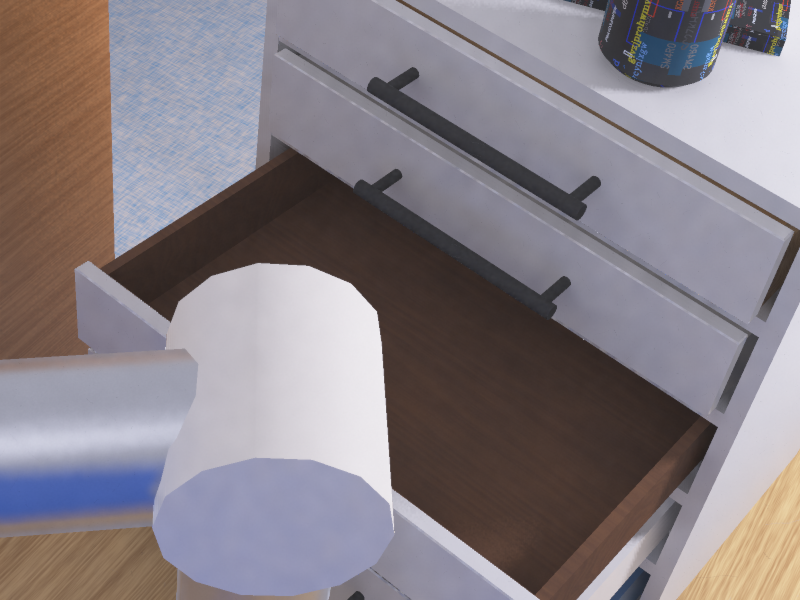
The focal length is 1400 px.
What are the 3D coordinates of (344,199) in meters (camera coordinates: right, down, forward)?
(-0.044, -0.080, 1.115)

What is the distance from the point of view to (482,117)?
2.892 feet

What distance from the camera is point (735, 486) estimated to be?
1.026 m

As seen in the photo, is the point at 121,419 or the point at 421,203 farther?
the point at 421,203

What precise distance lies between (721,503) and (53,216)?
2.632ft

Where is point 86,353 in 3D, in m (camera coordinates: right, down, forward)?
(-0.379, 0.065, 1.699)

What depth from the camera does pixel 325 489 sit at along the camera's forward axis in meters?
0.576

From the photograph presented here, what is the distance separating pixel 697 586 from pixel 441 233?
406 mm

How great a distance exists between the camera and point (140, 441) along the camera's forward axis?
0.588 metres

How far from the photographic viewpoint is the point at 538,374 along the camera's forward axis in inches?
39.76

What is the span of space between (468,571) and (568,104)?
28.2 cm

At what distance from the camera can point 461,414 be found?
3.197 feet

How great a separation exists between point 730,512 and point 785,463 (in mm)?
145

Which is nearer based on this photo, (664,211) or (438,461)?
(664,211)

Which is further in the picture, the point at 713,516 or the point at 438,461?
the point at 713,516

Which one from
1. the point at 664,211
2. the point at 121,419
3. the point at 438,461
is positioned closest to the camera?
the point at 121,419

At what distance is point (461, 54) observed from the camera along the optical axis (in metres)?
0.866

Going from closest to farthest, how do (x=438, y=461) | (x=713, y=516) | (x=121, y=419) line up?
(x=121, y=419) < (x=438, y=461) < (x=713, y=516)

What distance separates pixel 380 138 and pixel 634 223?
0.200 meters

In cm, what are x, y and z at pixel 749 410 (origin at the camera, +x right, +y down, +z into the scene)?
(21.9, 6.9, 88.0)

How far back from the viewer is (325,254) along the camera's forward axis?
1069 millimetres

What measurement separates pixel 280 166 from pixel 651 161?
13.25 inches

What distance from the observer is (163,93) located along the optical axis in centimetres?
246.7
